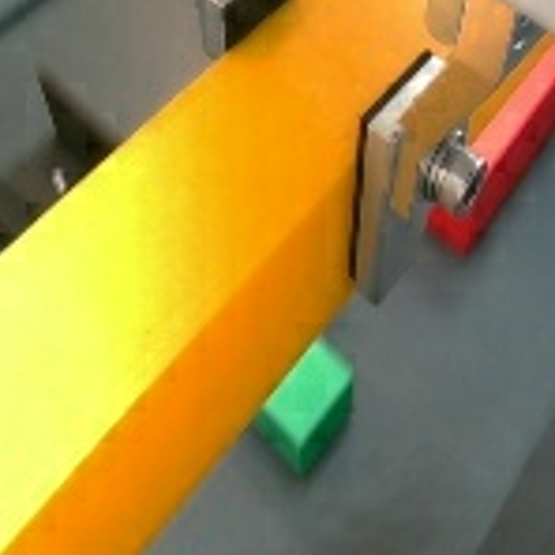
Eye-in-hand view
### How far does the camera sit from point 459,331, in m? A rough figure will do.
It's roughly 0.37 m from the lens.

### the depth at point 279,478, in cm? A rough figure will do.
Roughly 33 cm.

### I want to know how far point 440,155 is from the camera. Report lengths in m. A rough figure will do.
It's roughly 0.12 m from the lens.

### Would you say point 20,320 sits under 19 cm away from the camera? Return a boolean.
True

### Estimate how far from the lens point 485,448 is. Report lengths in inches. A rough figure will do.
Around 13 in.

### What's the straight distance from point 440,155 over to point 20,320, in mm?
About 86 mm apart.

